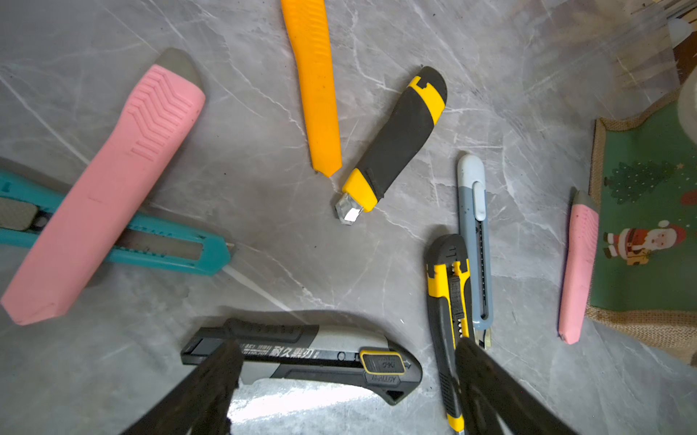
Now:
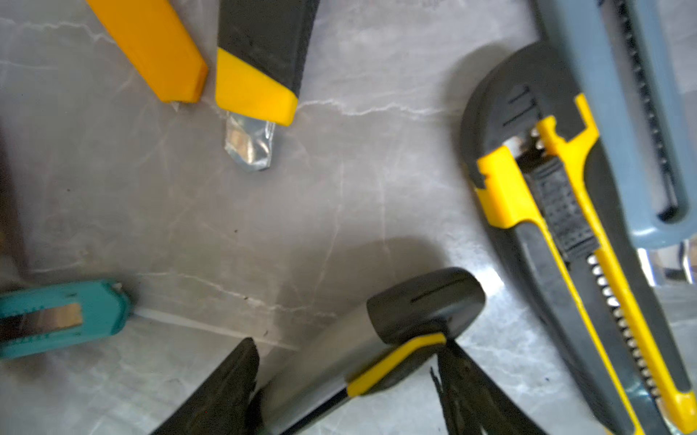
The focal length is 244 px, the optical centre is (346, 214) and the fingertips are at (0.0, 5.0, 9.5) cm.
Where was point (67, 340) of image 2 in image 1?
[178, 265]
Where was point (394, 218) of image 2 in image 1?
[391, 276]
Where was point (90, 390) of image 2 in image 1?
[139, 314]
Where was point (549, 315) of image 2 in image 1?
[441, 343]
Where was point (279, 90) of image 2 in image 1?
[373, 197]
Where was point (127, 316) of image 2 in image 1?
[221, 267]
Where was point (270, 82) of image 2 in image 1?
[371, 192]
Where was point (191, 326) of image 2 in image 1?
[258, 292]
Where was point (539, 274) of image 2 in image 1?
[443, 321]
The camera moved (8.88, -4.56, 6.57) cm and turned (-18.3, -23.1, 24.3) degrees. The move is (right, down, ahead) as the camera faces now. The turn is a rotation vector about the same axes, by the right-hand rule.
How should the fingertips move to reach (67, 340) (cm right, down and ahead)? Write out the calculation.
Same point in image 1: (178, 265)
Lens distortion: small
Without the rotation = (178, 265) rotated by (18.3, 23.1, -24.3) degrees = (312, 220)
Parallax in x = 312 - 67 = 245 px
Pixels from centre = 312 - 346 = -34 px
Depth = (focal length * move right - pixels from centre * move ahead) / parallax = (244 * 8.88 - (-34) * 6.57) / 245 = (2166.72 - (-223.38)) / 245 = 2390.1 / 245 = 9.8 cm
Right of the camera ~ -11.2 cm
Down from the camera ~ 4.7 cm
From the fingertips = (right, down, depth) - fingertips = (-11.2, 4.7, 9.8) - (0.0, 5.0, 9.5) = (-11.2, -0.3, 0.3) cm
Between the fingers? no
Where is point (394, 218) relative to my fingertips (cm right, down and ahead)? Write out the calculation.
Same point in image 1: (391, 276)
Lens distortion: small
Without the rotation = (391, 276) rotated by (18.3, 23.1, -24.3) degrees = (513, 150)
Parallax in x = 513 - 394 = 119 px
Pixels from centre = 513 - 346 = 167 px
Depth = (focal length * move right - pixels from centre * move ahead) / parallax = (244 * 8.88 - 167 * 6.57) / 119 = (2166.72 - 1097.19) / 119 = 1069.53 / 119 = 9.0 cm
Right of the camera = (x - centre x) * depth / focal length = (394 - 346) * 9.0 / 244 = 1.8 cm
Down from the camera = (y - centre y) * depth / focal length = (218 - 214) * 9.0 / 244 = 0.1 cm
From the fingertips = (right, down, depth) - fingertips = (1.8, 0.1, 9.0) - (0.0, 5.0, 9.5) = (1.8, -4.9, -0.5) cm
Between the fingers? no
